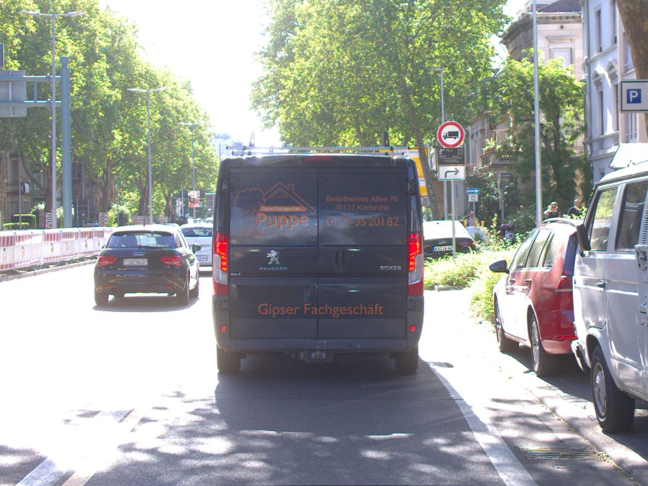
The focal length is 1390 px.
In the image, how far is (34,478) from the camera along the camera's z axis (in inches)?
325

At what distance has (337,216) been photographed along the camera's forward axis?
12.7 m

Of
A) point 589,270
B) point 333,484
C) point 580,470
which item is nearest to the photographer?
point 333,484

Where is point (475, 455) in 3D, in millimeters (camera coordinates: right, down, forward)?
(995, 1388, 9105)

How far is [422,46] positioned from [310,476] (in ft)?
205

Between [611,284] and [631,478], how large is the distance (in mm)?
1647

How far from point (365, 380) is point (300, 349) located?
39.6 inches

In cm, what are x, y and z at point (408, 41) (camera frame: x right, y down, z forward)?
(389, -927, 6424)

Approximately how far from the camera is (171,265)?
79.2 feet

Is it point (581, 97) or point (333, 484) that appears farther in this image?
point (581, 97)

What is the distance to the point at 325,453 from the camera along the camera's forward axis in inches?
361

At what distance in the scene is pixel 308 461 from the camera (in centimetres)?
880

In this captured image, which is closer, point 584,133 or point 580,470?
point 580,470

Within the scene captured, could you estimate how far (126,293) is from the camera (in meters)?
24.6

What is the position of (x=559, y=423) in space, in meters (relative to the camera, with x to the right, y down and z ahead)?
(1.80, 1.37, 10.61)

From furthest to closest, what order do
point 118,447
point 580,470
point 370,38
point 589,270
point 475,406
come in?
1. point 370,38
2. point 475,406
3. point 589,270
4. point 118,447
5. point 580,470

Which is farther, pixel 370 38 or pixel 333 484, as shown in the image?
pixel 370 38

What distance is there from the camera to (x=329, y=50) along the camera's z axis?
70453mm

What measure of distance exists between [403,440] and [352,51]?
58.5 meters

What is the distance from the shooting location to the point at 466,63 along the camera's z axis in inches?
2629

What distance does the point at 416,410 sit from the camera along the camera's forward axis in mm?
11306

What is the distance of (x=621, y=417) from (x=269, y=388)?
4000 millimetres

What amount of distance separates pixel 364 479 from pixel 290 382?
16.1 ft
